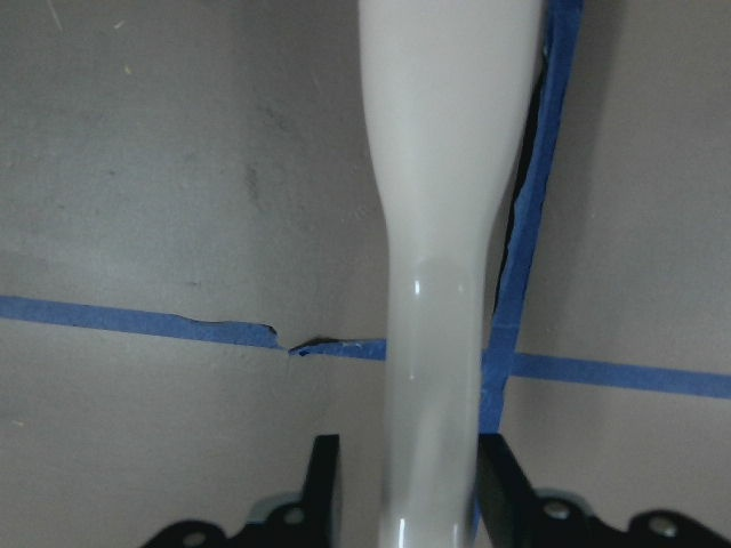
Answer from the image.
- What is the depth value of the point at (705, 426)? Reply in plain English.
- The estimated depth of the point at (705, 426) from the camera is 0.201 metres.
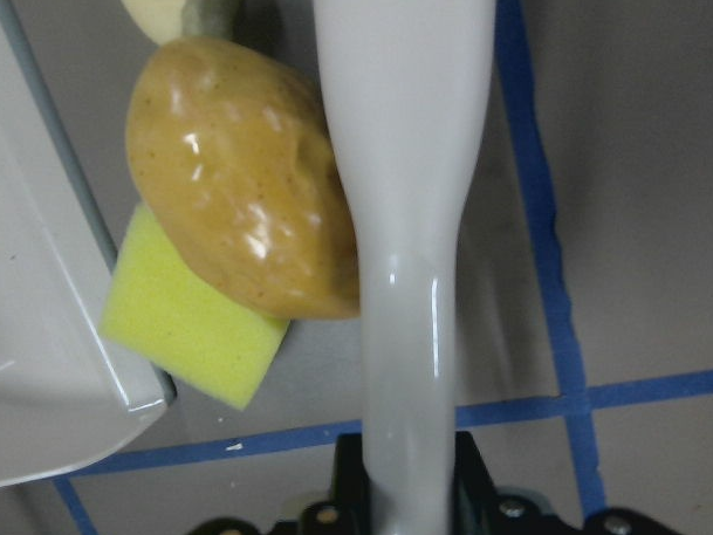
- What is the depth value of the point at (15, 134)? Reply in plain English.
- The estimated depth of the point at (15, 134) from the camera is 0.201 metres.
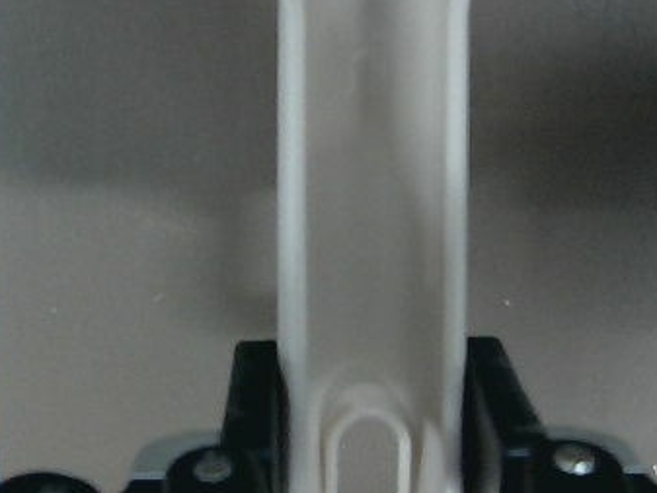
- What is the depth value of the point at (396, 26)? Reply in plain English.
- The estimated depth of the point at (396, 26) from the camera is 0.157 metres.
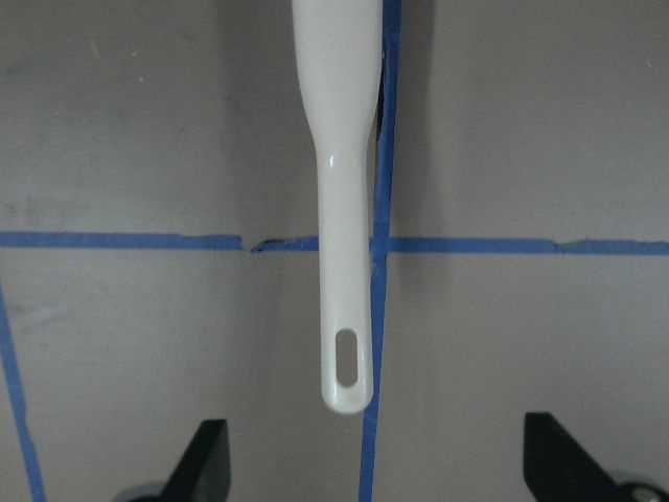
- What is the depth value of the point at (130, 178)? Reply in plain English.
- The estimated depth of the point at (130, 178) from the camera is 0.279 metres.
